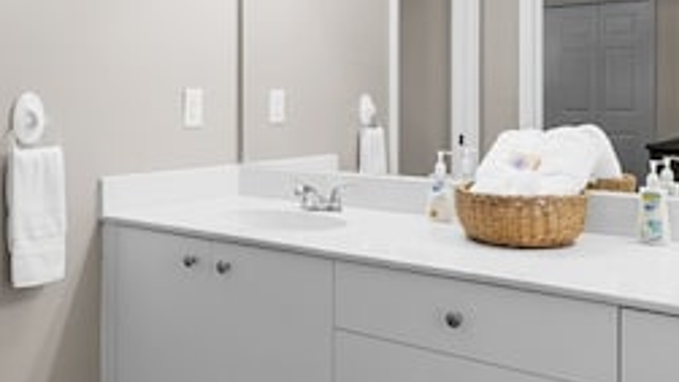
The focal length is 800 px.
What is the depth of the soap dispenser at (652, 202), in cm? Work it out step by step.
Edge pixels: (653, 162), (654, 244)
Actual size ≈ 18.2 cm
Apparent size = √((654 - 653)² + (244 - 162)²) = 82 px
Distance = focal length × actual size / apparent size = 800 × 18.2 / 82 = 177.6 cm
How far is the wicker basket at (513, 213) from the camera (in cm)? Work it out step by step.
Edge pixels: (456, 213), (587, 218)
Actual size ≈ 28.0 cm
Apparent size = √((587 - 456)² + (218 - 213)²) = 131 px
Distance = focal length × actual size / apparent size = 800 × 28.0 / 131 = 171.0 cm
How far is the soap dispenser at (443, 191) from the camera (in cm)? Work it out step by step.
Edge pixels: (439, 151), (442, 222)
Actual size ≈ 18.8 cm
Apparent size = √((442 - 439)² + (222 - 151)²) = 71 px
Distance = focal length × actual size / apparent size = 800 × 18.8 / 71 = 211.8 cm
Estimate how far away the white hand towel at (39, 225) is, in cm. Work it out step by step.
Edge pixels: (37, 145), (37, 288)
Actual size ≈ 36.4 cm
Apparent size = 288 - 145 = 143 px
Distance = focal length × actual size / apparent size = 800 × 36.4 / 143 = 203.6 cm
